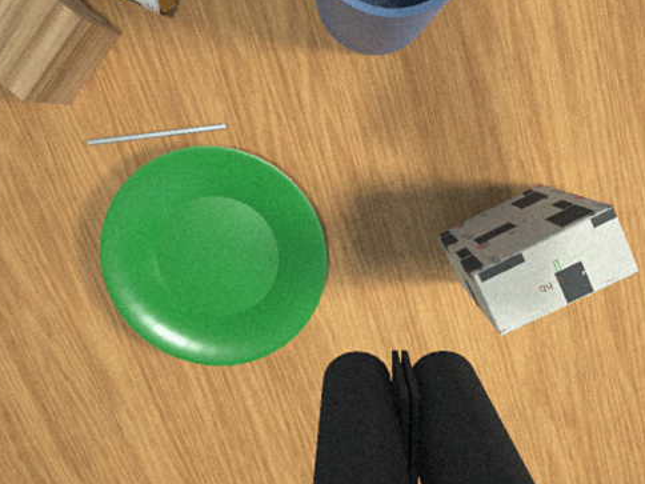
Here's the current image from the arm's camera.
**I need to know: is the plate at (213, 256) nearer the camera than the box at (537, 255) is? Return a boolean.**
False

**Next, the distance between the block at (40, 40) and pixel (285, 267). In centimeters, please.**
17.7

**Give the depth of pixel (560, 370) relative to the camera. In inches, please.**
14.0

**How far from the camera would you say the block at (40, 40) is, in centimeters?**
27.5

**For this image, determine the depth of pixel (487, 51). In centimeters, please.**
31.6

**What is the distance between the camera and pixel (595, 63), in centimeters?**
31.5

